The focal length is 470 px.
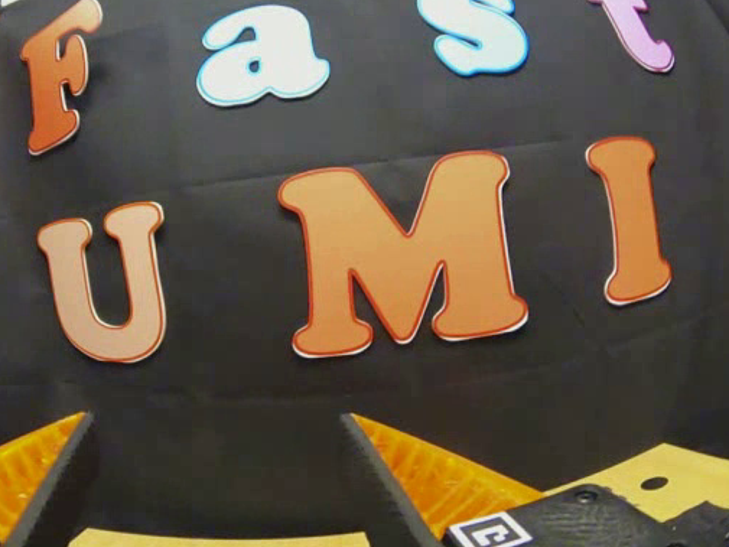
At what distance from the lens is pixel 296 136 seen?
731mm

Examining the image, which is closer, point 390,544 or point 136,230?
point 390,544

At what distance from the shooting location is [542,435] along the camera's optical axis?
736mm

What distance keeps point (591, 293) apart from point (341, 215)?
457 mm

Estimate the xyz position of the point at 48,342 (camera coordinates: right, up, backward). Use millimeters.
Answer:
(-582, -171, -719)

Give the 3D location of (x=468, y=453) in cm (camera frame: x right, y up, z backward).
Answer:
(20.4, -35.3, -74.7)

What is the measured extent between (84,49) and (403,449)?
1.001 meters

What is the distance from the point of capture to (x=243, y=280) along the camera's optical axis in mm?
718

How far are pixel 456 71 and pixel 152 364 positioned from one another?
2.551 ft

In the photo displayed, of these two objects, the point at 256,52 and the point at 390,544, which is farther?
the point at 256,52

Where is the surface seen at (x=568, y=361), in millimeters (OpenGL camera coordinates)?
(359, -173, -729)

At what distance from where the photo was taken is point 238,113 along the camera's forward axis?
72.8cm

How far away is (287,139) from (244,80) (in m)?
0.156

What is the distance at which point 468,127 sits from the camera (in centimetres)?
73.3

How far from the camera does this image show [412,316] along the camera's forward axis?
73.0 centimetres

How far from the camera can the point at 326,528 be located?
0.736 m

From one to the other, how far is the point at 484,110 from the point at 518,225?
0.734 feet

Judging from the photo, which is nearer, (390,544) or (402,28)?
(390,544)

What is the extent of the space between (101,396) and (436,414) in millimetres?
584

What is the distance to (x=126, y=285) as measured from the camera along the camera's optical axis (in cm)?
71.4

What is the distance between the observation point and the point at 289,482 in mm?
729
